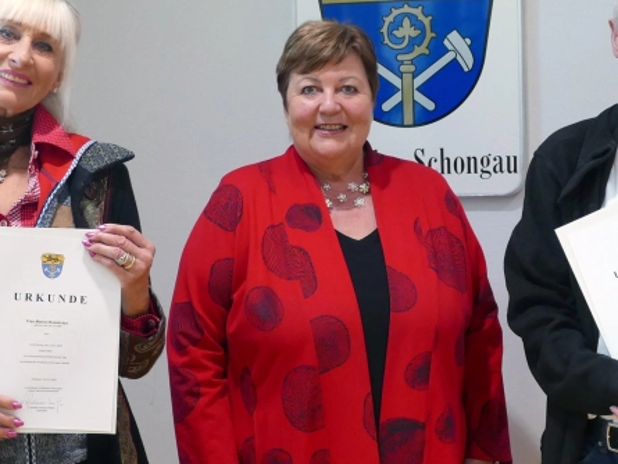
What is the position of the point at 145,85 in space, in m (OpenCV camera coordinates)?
(-0.46, -0.41, 2.70)

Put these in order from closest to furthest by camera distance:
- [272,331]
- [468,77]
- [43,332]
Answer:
[43,332]
[272,331]
[468,77]

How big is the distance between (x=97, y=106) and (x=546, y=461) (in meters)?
1.60

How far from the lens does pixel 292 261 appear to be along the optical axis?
6.20 ft

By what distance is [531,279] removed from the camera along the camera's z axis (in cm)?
185

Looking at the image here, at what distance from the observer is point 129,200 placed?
177cm

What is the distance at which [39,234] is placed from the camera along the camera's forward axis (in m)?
1.55

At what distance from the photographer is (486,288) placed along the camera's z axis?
208 cm

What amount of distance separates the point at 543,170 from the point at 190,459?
892mm

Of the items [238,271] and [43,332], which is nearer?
[43,332]

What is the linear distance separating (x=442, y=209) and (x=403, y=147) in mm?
531

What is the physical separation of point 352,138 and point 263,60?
0.75 meters

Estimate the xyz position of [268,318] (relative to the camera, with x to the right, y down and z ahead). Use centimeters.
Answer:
(-8, 17, 186)

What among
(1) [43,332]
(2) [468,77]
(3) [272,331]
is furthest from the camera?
(2) [468,77]

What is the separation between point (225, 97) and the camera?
8.69 feet

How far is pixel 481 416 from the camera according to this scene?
79.9 inches

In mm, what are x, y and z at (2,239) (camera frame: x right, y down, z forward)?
(-487, 12, 1521)

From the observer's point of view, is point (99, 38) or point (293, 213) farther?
point (99, 38)

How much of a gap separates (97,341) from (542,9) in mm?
1493

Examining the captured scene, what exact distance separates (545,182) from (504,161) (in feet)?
2.04

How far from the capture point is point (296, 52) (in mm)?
1949

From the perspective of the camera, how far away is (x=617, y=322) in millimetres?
1667
